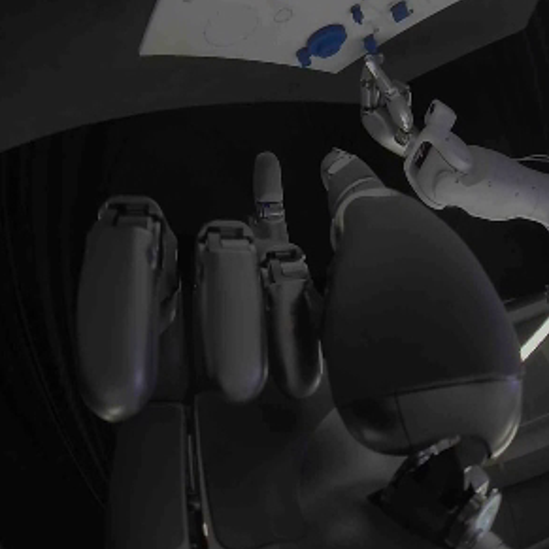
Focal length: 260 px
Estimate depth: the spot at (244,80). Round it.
35 centimetres
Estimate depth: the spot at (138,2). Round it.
15 centimetres
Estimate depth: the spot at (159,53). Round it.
22 centimetres
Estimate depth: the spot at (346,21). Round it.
26 centimetres
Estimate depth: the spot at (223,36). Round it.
23 centimetres
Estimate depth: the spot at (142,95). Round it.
29 centimetres
